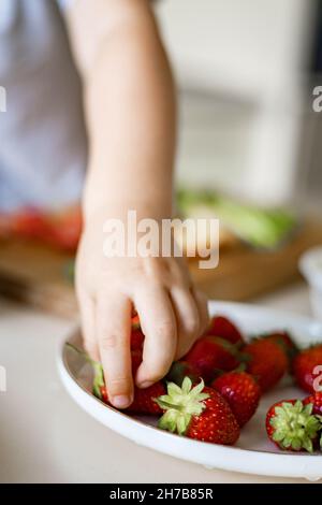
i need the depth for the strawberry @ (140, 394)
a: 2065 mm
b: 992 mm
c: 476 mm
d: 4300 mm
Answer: c
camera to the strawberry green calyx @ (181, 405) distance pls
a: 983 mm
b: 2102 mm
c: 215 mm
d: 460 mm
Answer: d
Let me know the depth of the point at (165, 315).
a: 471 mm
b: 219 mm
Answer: a
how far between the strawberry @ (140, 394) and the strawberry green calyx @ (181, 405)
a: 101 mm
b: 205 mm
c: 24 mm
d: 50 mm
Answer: c
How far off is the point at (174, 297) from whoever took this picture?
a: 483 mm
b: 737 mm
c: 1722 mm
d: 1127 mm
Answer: a
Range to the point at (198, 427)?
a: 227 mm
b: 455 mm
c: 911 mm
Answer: b
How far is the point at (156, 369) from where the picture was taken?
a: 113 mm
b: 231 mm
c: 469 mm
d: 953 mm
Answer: c
